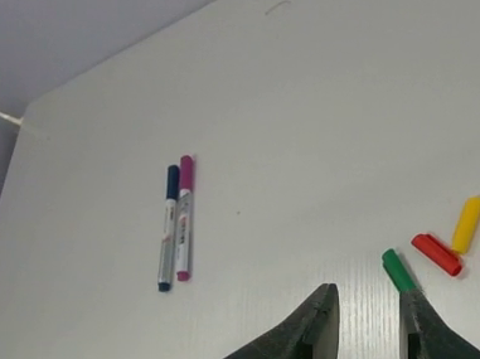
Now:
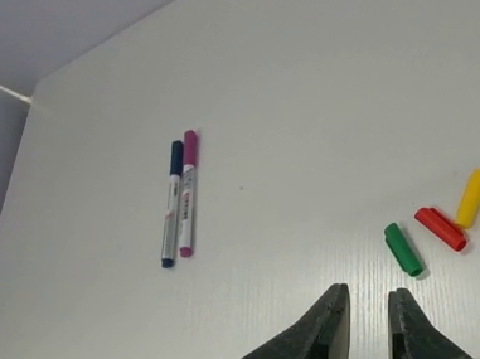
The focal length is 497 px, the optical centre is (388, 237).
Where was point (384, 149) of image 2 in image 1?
[380, 176]
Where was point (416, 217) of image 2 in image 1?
[413, 243]
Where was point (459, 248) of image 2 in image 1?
[454, 273]
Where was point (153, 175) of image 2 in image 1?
[148, 196]
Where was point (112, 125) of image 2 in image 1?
[106, 148]
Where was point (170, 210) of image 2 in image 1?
[167, 235]
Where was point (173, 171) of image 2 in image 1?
[169, 196]
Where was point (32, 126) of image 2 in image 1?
[22, 148]
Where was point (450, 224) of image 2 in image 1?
[446, 250]
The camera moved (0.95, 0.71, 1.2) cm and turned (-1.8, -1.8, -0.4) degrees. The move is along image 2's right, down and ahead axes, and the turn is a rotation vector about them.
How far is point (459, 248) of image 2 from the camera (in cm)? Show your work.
Same point in image 1: (454, 273)
Lens distortion: small
Without the rotation = (454, 273) rotated by (1.8, 1.8, 0.4) degrees = (470, 258)
Shift in x = 470 - 459 = 11 px
Pixels from centre = 470 - 388 = 82 px
Depth = (focal length · move right - pixels from centre · move ahead) / shift = (497 · 0.95 - 82 · 1.2) / 11 = (472.15 - 98.4) / 11 = 373.75 / 11 = 34.0 cm
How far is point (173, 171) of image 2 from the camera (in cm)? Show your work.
Same point in image 1: (169, 196)
Lens distortion: small
Without the rotation = (169, 196) rotated by (1.8, 1.8, 0.4) degrees = (187, 179)
Shift in x = 187 - 173 = 14 px
Pixels from centre = 187 - 388 = -201 px
Depth = (focal length · move right - pixels from centre · move ahead) / shift = (497 · 0.95 - (-201) · 1.2) / 14 = (472.15 - (-241.2)) / 14 = 713.35 / 14 = 51.0 cm
